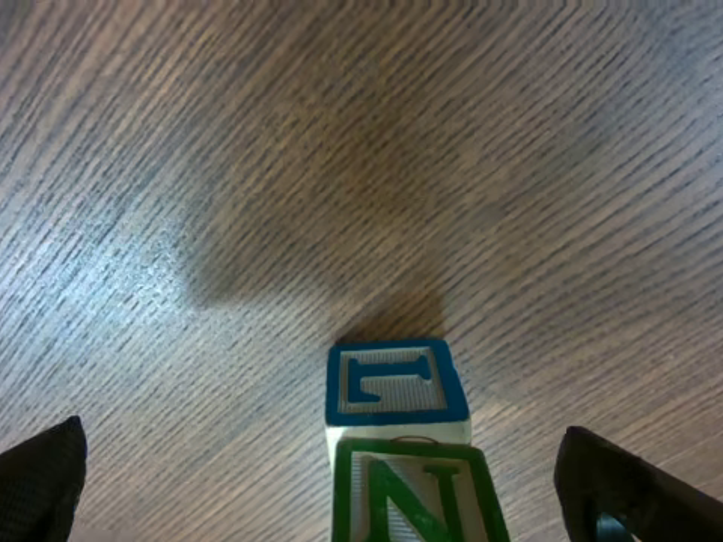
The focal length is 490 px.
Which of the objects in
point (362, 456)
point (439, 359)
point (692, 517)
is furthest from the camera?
point (439, 359)

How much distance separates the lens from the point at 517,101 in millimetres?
103

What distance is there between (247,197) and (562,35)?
0.072 meters

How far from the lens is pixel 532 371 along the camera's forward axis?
13.2 cm

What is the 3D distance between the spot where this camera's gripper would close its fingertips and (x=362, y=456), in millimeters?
8

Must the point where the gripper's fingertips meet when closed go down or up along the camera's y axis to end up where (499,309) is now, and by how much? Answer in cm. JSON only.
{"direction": "up", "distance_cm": 2.5}

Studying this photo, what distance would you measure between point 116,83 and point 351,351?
0.081m

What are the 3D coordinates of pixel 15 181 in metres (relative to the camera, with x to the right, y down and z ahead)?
(-0.080, -0.021, 0.106)

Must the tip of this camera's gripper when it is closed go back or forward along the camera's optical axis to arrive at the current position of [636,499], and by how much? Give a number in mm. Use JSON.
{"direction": "back", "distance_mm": 19}

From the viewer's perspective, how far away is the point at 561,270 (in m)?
0.119

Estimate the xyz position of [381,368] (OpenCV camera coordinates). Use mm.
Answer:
(4, 23, 115)

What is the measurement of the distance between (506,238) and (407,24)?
0.168 ft

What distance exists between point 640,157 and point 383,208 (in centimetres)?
5.5

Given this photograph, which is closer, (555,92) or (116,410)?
(555,92)

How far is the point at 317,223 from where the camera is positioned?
0.112 meters

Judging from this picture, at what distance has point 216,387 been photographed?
13.2 centimetres

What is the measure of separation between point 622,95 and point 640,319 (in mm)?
55

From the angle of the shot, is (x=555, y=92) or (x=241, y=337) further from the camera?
(x=241, y=337)

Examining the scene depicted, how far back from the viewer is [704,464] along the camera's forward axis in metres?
0.147

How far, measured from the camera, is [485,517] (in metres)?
0.085

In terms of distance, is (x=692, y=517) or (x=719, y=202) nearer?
(x=692, y=517)

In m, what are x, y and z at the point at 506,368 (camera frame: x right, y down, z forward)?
(0.038, 0.025, 0.131)

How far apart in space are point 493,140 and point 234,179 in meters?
0.057

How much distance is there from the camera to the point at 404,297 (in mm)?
121

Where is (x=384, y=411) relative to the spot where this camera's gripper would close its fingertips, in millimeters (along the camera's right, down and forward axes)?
(13, -5, 8)

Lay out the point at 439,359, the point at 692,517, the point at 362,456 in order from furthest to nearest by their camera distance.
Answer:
the point at 439,359 > the point at 362,456 > the point at 692,517

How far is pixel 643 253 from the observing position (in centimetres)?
11.8
